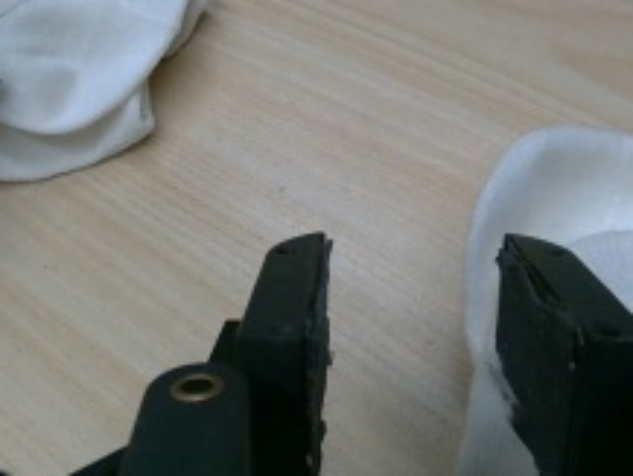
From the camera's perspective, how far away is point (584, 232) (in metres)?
0.129

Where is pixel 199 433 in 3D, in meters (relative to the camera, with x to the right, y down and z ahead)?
(-0.011, 0.019, 0.062)

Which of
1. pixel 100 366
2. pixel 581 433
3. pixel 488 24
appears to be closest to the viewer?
pixel 581 433

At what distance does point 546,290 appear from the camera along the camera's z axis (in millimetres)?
80

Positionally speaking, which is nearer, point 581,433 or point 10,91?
point 581,433

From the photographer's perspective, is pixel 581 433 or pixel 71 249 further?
pixel 71 249

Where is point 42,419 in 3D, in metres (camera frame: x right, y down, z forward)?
(-0.058, 0.039, 0.138)

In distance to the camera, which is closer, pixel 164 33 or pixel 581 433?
pixel 581 433

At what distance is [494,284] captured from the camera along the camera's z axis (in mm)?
121

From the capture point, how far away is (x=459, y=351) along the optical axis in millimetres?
133

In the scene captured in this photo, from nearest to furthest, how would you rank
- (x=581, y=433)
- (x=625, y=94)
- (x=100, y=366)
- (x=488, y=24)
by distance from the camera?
(x=581, y=433) → (x=100, y=366) → (x=625, y=94) → (x=488, y=24)

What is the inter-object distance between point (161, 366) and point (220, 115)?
7.4cm

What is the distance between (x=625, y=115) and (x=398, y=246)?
0.071 m

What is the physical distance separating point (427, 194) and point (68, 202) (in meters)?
0.093

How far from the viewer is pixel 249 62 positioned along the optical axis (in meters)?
0.190

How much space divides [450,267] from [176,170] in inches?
3.03

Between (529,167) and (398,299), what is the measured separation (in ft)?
0.133

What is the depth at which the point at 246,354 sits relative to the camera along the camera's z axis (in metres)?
0.073

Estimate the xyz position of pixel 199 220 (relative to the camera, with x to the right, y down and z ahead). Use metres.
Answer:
(-0.029, -0.004, 0.161)

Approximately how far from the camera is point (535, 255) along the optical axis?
0.088 m

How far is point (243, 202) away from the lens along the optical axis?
16.2cm

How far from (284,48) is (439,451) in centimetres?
12.5

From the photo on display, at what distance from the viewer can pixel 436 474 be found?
12.0cm
